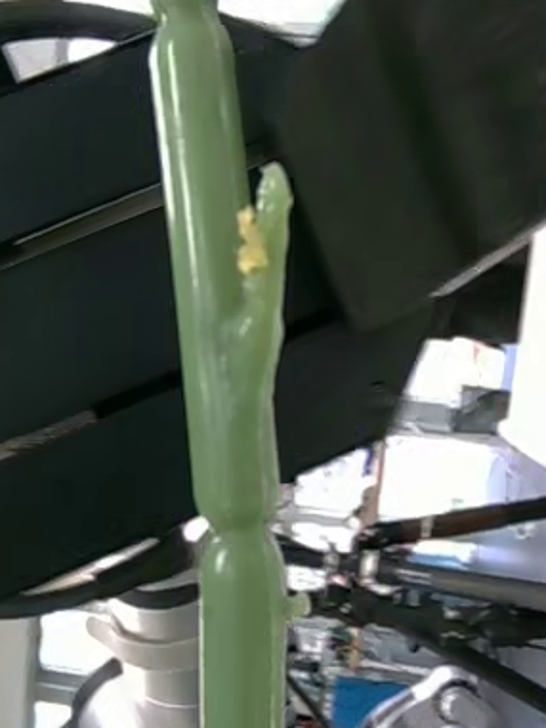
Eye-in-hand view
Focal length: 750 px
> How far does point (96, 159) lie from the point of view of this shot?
10.8 cm
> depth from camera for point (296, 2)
462.6 cm
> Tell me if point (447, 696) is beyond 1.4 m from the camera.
Yes
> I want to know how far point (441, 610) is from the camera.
108.7 cm
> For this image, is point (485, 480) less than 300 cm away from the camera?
No
